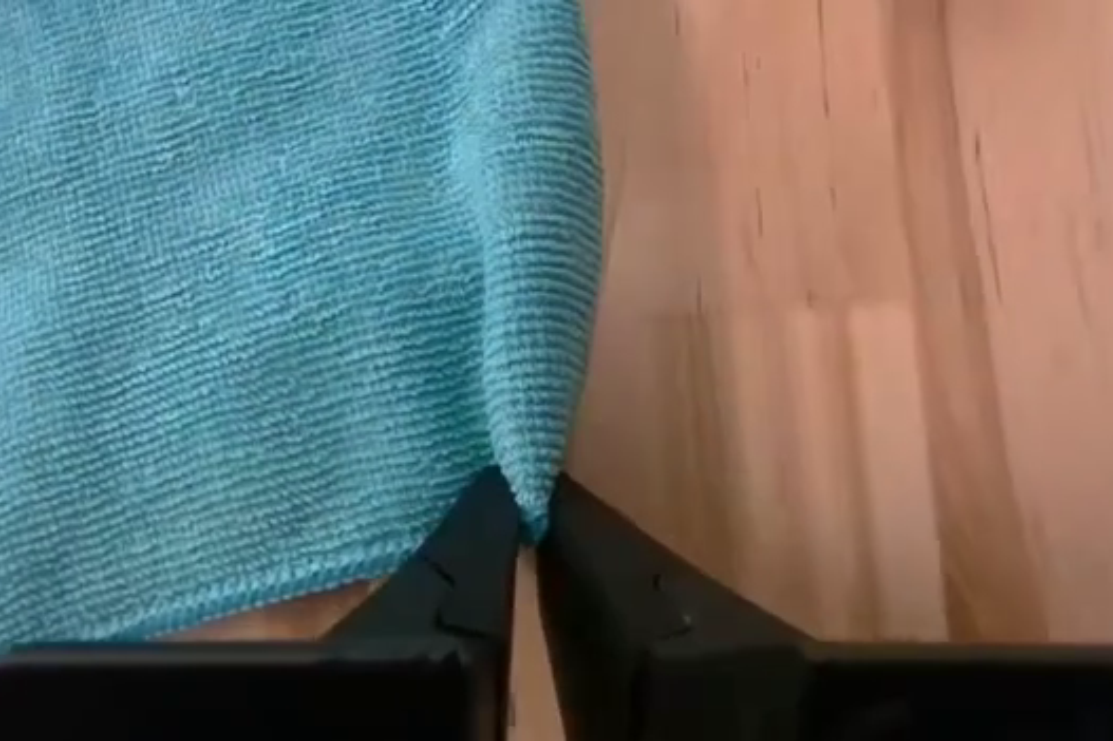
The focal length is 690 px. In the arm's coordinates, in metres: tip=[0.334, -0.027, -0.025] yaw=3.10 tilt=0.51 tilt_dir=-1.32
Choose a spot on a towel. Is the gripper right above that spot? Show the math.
Towel: pixel (224, 210)
Going straight down, the gripper lands at: (534, 505)
Error right in the picture ≈ -0.050 m
Error up in the picture ≈ 0.049 m
Picture right, in the arm's axes = (cos(yaw), sin(yaw)) = (cos(3.10), sin(3.10)) = (-0.999, 0.042)
Picture up, in the arm's axes = (-sin(yaw), cos(yaw)) = (-0.042, -0.999)
Move = error right · picture right + error up · picture up = -0.050 · (-0.999, 0.042) + 0.049 · (-0.042, -0.999) = (0.048, -0.051) m
Target = tip + move = (0.334, -0.027) + (0.048, -0.051) = (0.382, -0.078) m
Distance to move = √(0.048² + (-0.051)²) = 0.070 m
Lined up (within 0.02 m)? 0.070 ≥ 0.02, so no
